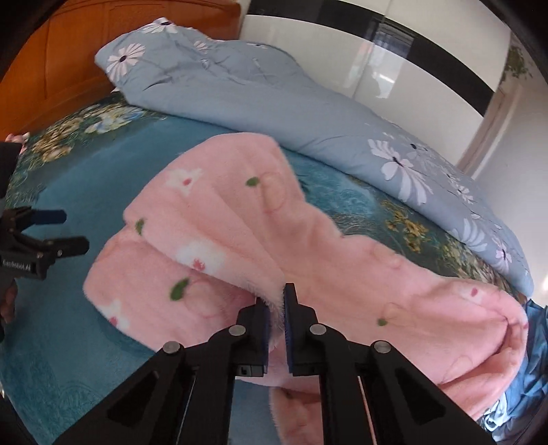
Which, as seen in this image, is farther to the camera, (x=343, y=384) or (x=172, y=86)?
(x=172, y=86)

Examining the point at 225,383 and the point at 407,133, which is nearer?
the point at 225,383

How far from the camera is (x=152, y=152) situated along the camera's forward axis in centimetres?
34.3

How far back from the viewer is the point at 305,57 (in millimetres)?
1172

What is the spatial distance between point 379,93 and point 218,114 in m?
1.410

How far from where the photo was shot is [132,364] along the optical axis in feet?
0.427

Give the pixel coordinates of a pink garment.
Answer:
(239, 219)

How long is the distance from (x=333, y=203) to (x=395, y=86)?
1510 mm

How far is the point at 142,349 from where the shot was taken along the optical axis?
0.472 ft

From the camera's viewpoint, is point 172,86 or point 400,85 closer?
point 172,86

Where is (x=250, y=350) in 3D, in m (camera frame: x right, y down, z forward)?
(-0.009, 0.045, 0.074)

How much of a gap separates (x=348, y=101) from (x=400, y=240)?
1015mm

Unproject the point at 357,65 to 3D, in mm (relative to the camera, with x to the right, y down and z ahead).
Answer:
(631, -1263, 1083)

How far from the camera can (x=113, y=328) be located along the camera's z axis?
0.476 feet

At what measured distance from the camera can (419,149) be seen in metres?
0.785

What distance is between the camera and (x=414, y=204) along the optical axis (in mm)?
392

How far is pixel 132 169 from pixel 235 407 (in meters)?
0.381

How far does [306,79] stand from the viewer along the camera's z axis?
1.062 m
